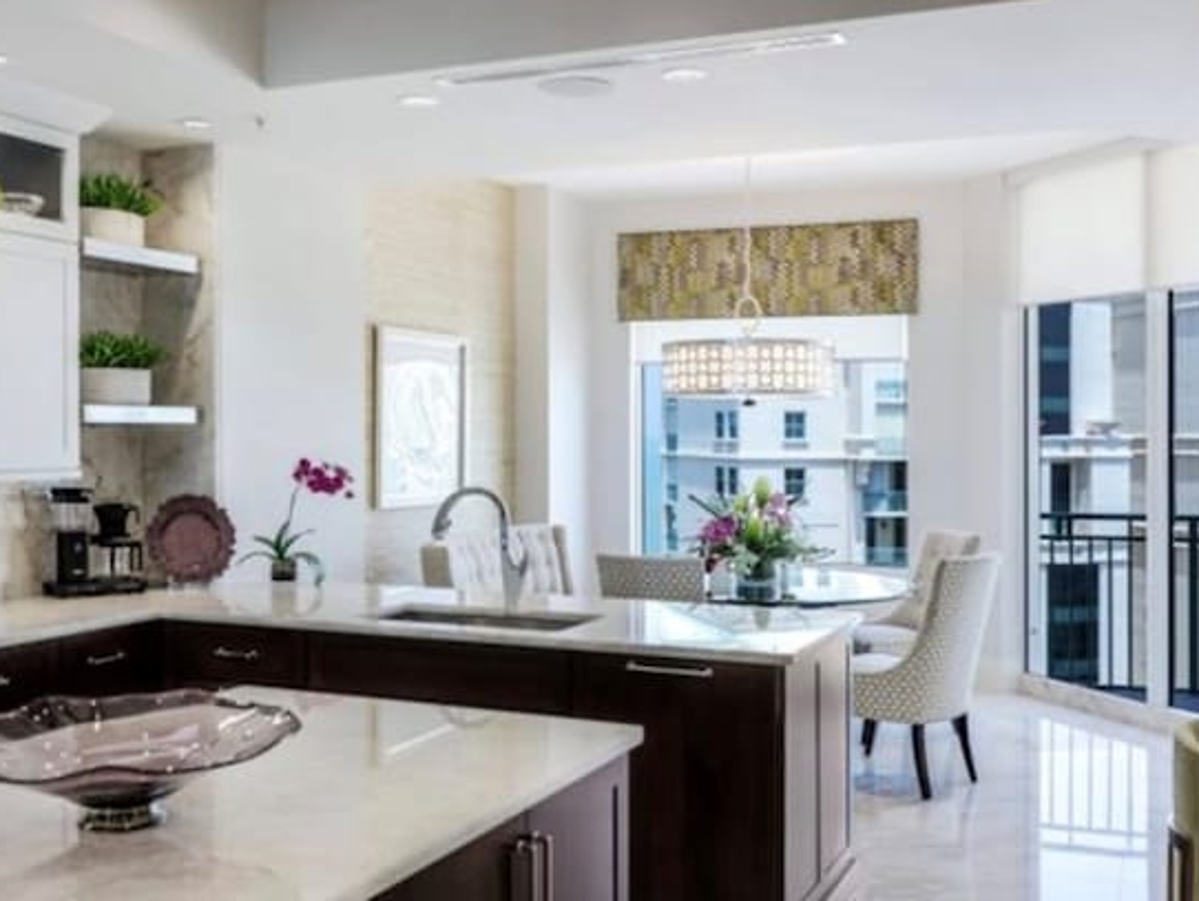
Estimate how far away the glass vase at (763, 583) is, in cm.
553.1
